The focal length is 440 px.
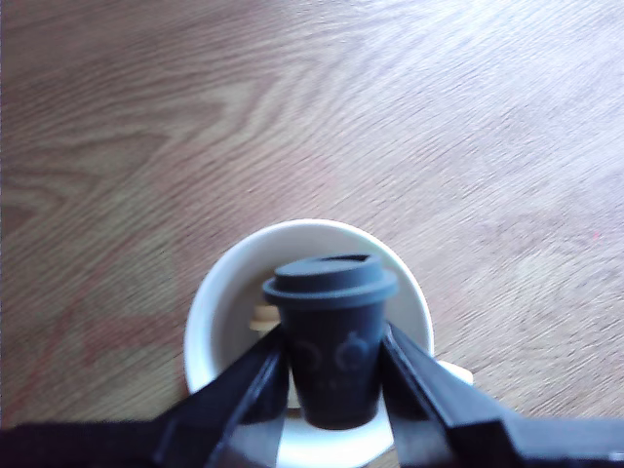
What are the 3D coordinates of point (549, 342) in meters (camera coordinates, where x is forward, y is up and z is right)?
(0.241, -0.059, 0.129)

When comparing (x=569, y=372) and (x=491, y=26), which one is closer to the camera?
(x=569, y=372)

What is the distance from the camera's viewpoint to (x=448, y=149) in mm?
259

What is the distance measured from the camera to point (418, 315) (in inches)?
6.16

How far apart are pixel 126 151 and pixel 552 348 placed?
250 mm

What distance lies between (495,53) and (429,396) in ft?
0.854

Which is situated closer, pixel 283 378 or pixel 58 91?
pixel 283 378

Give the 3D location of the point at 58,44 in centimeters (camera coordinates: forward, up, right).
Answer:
(23.9, 10.2, -13.6)

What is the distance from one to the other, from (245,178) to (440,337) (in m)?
0.133

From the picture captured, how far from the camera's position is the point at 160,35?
0.249 metres

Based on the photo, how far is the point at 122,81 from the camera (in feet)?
0.786

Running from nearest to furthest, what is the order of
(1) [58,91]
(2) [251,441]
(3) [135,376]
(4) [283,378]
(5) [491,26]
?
1. (2) [251,441]
2. (4) [283,378]
3. (3) [135,376]
4. (1) [58,91]
5. (5) [491,26]

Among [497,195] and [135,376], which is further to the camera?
[497,195]

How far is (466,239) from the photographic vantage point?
0.813 feet

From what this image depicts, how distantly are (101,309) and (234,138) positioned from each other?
10.9 cm

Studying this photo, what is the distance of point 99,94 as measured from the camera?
236 mm

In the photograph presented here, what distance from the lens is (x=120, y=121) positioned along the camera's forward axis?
234 millimetres

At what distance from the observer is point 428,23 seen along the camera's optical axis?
278 millimetres

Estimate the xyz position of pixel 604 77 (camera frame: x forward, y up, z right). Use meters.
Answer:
(0.289, 0.102, 0.192)

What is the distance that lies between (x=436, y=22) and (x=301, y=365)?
0.248 meters

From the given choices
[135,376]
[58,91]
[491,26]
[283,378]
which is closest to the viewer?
[283,378]

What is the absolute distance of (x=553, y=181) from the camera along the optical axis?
264 mm

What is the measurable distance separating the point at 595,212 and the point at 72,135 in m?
0.295
